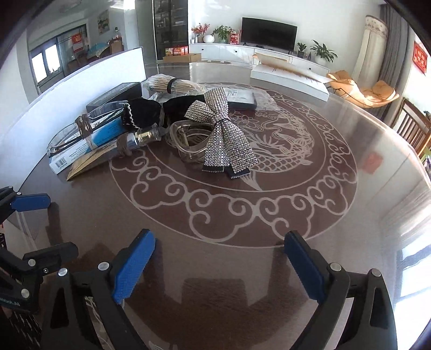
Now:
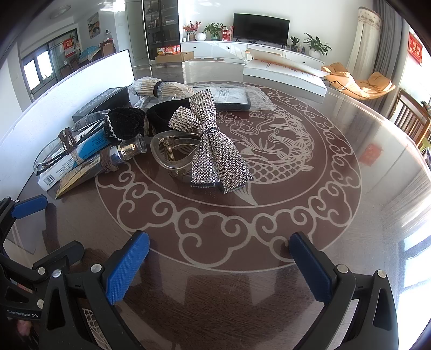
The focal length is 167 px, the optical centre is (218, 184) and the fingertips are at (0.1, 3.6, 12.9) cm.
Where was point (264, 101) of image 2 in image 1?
[270, 102]
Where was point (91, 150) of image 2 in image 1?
[107, 137]
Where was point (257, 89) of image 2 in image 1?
[263, 91]
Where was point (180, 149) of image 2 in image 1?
[191, 139]
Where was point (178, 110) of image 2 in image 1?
[195, 103]
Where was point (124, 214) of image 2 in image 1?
[137, 194]
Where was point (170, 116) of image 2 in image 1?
[186, 108]
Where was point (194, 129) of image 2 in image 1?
[209, 119]
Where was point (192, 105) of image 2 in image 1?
[206, 99]
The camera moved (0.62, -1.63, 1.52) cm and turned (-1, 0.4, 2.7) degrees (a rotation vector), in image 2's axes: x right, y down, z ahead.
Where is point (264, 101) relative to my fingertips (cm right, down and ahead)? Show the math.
Same point in image 1: (270, 102)
Lens distortion: too large to triangulate
Depth by eye ≈ 21.9 cm
Right of the camera ≈ 6.9 cm
Down from the camera ≈ -12.4 cm
From the fingertips = (right, down, depth) - fingertips = (6.9, -12.4, 21.9) - (0.1, 3.6, 12.9) = (6.8, -16.0, 9.0) cm
Would closing now pinch that exact spot? no
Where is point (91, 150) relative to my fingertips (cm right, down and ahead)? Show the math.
Same point in image 1: (107, 137)
Lens distortion: too large to triangulate
Depth by eye ≈ 15.2 cm
Right of the camera ≈ -15.0 cm
Down from the camera ≈ -4.0 cm
From the fingertips = (right, down, depth) - fingertips = (-15.0, -4.0, 15.2) - (0.1, 3.6, 12.9) = (-15.1, -7.6, 2.3) cm
Would closing now pinch that exact spot? no
